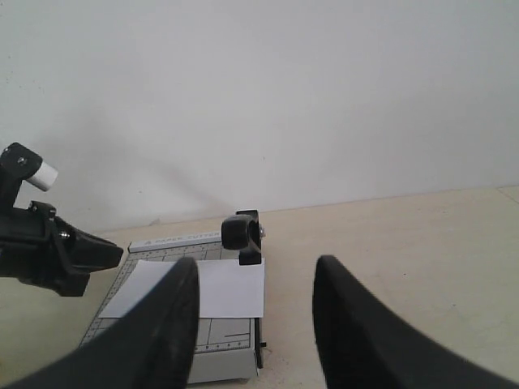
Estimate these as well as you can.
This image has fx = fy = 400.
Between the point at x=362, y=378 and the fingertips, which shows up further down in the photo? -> The point at x=362, y=378
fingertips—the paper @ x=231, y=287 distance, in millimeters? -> 355 mm
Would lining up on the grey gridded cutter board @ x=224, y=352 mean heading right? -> No
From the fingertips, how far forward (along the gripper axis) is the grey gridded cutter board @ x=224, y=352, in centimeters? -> 18.9 cm
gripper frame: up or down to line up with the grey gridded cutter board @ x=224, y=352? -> Down
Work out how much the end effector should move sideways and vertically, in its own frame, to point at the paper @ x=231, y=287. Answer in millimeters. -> Left 27 mm, down 208 mm
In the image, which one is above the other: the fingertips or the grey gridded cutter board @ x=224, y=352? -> The fingertips
